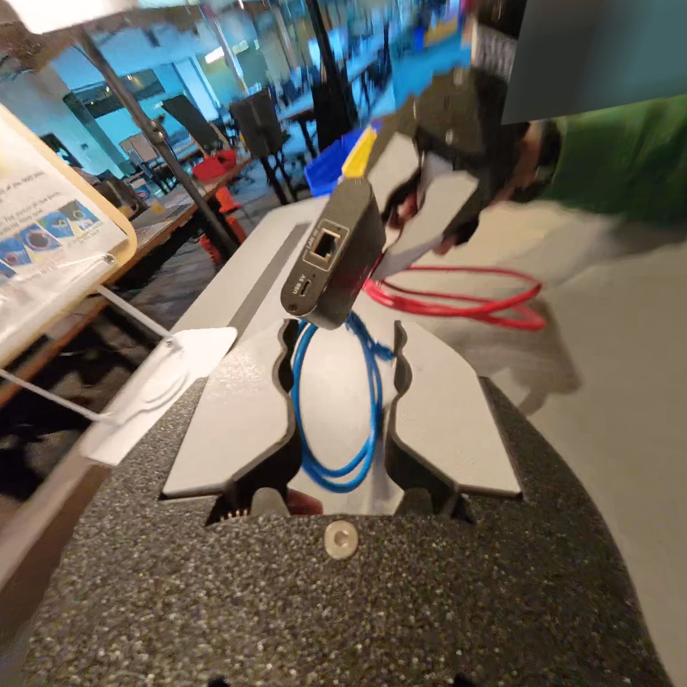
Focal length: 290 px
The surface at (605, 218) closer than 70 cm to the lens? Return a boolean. True
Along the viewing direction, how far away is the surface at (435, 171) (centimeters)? 21.3
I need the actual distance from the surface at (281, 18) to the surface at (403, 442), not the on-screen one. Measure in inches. 285.0
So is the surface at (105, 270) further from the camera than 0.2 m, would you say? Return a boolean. True
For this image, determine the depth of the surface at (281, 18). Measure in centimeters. 477.4
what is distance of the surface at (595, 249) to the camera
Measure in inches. 12.5
